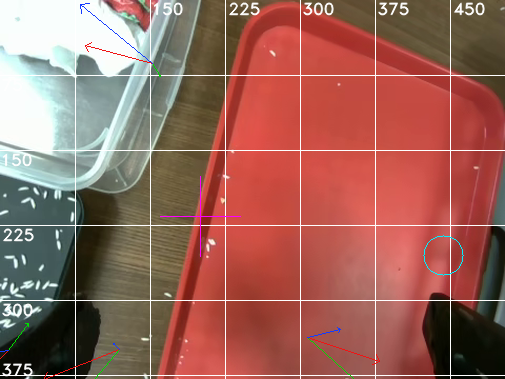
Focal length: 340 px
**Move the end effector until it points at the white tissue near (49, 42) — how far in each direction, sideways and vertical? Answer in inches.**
5.4 inches to the left, 2.4 inches up

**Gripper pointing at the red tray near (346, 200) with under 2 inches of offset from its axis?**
no

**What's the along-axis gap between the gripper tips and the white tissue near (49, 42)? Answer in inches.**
approx. 6.6 inches

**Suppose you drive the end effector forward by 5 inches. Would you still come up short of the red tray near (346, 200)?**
yes

